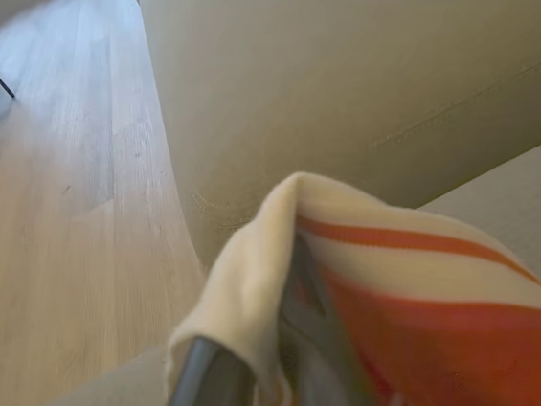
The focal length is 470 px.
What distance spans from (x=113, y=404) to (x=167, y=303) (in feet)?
1.889

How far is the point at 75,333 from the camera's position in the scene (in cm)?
91.6

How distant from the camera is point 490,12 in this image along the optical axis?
0.477 meters

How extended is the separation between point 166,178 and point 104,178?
0.220 metres

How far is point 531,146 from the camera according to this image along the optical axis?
17.40 inches

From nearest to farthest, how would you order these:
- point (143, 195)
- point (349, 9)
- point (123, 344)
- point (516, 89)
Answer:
point (516, 89)
point (349, 9)
point (123, 344)
point (143, 195)

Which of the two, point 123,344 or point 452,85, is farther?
point 123,344

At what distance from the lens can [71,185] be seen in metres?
1.304

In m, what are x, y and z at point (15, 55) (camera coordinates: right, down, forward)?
(-1.346, -0.784, 2.454)

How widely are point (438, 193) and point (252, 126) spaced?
0.200 m

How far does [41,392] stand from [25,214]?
1.961 ft

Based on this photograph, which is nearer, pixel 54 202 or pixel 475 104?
pixel 475 104

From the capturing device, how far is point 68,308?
0.966 metres

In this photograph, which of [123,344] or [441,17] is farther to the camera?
[123,344]

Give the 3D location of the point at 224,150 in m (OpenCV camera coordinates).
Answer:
(-0.049, -0.056, 0.501)

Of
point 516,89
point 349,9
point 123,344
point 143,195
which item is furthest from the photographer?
point 143,195

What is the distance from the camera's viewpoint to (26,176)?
4.724ft

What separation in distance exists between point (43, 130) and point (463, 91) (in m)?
1.538

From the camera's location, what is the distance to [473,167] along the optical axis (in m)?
0.444

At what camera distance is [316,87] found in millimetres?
499

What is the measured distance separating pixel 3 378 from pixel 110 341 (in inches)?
9.75

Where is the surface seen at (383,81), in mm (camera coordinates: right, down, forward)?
(114, -122, 471)

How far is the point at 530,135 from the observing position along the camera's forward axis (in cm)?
44.2
